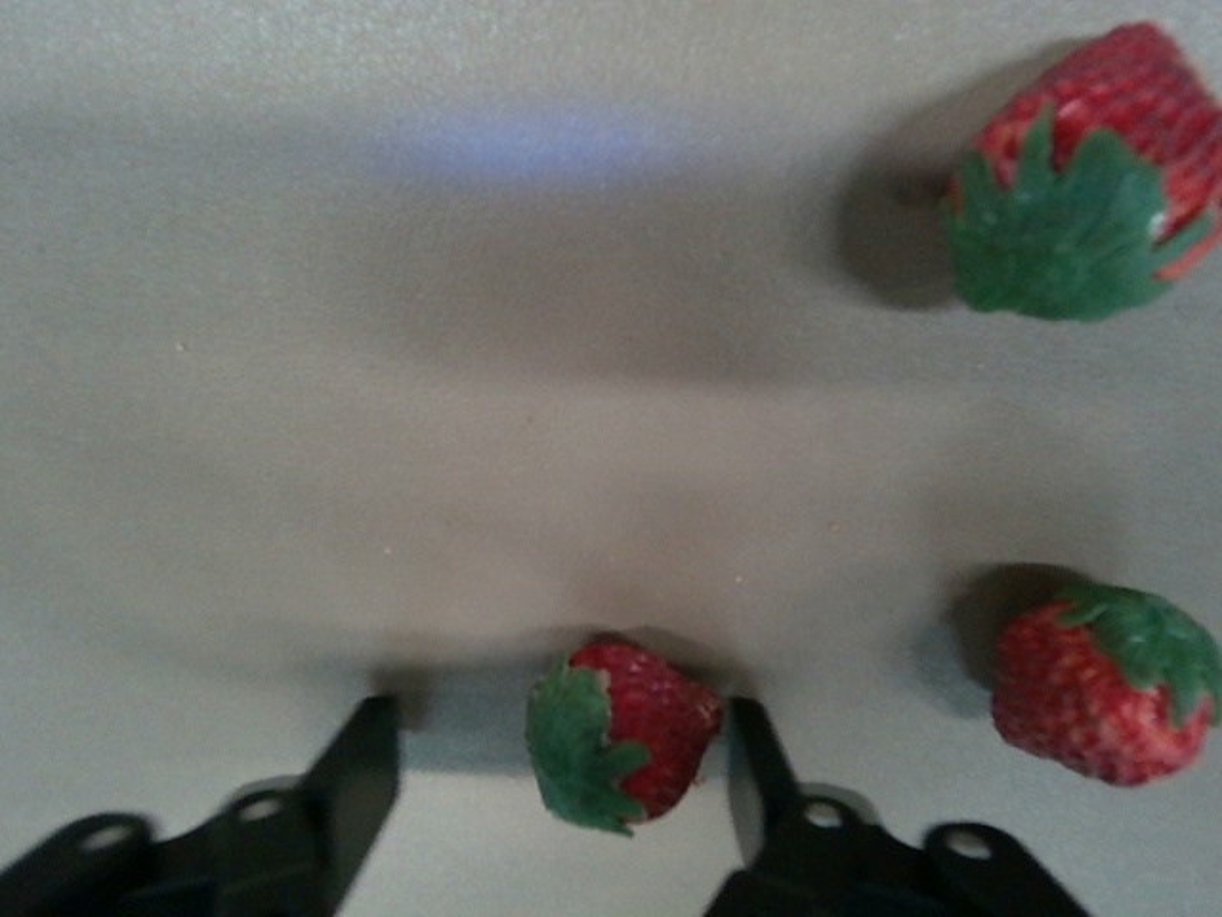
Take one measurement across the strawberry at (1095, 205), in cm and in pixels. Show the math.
True size ≈ 2.9 cm
Edge pixels: (1014, 98), (1160, 292)
Apparent size = sqrt((1160 - 1014)^2 + (292 - 98)^2) = 243 px
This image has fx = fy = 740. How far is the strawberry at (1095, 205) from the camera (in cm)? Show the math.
Depth = focal length * true size / apparent size = 740 * 2.9 / 243 = 8.8 cm
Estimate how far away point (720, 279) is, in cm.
11.3
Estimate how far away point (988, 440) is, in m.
0.124
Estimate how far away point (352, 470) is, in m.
0.127
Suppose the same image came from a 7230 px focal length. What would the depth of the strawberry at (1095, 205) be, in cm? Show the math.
Depth = focal length * true size / apparent size = 7230 * 2.9 / 243 = 86.3 cm
